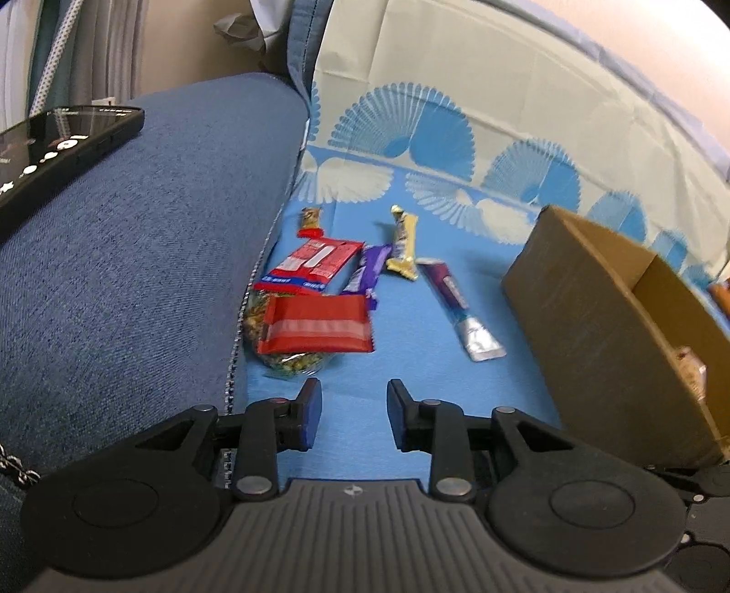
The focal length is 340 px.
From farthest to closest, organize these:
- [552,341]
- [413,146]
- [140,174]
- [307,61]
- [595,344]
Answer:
[413,146], [307,61], [552,341], [595,344], [140,174]

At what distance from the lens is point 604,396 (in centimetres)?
22.8

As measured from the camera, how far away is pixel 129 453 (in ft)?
0.201

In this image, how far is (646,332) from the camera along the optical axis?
193mm

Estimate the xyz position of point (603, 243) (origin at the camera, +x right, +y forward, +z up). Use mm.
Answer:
(345, 376, 85)

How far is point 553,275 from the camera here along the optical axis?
324 millimetres

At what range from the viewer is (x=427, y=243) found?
45.9cm

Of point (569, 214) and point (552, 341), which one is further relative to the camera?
point (569, 214)

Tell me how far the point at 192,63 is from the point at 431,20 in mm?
547

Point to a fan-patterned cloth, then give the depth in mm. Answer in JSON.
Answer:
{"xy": [456, 137], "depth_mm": 559}

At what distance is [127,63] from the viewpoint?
1.655 feet

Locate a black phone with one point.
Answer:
(59, 146)

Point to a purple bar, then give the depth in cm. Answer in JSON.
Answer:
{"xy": [365, 278], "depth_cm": 33.0}

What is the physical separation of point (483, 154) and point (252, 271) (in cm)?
52.5

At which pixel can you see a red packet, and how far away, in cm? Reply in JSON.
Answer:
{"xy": [315, 330], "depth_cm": 23.9}

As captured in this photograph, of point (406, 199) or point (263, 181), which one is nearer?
point (263, 181)

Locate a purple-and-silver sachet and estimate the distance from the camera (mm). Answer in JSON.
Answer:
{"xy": [456, 310], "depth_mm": 347}

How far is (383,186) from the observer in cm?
56.7

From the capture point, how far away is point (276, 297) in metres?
0.264

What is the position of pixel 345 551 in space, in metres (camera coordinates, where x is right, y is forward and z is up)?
(-0.002, 0.044, -0.040)

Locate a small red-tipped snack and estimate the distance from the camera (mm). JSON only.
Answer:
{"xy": [310, 224], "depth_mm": 410}

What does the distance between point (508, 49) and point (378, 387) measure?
659 millimetres

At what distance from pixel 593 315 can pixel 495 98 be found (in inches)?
19.08
